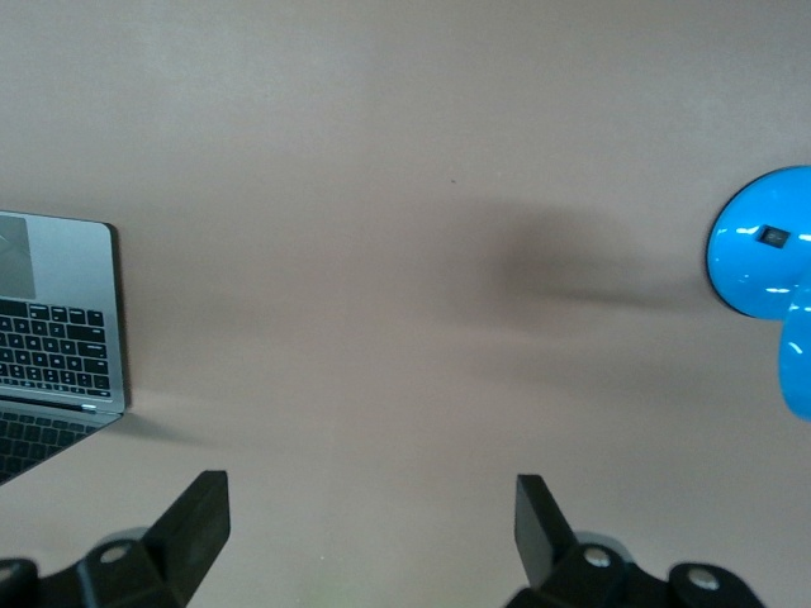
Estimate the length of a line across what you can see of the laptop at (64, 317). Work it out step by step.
Actual size ≈ 22.3 cm
Edges: (64, 218), (64, 449)
Size in the image = 449 - 218 = 231 px
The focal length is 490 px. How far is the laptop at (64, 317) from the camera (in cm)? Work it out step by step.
Distance = focal length × actual size / size in the image = 490 × 22.3 / 231 = 47.3 cm
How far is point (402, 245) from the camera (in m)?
0.470
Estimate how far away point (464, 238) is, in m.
0.465
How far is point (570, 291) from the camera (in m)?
0.473
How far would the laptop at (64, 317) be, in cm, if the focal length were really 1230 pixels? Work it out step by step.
Distance = focal length × actual size / size in the image = 1230 × 22.3 / 231 = 118.7 cm
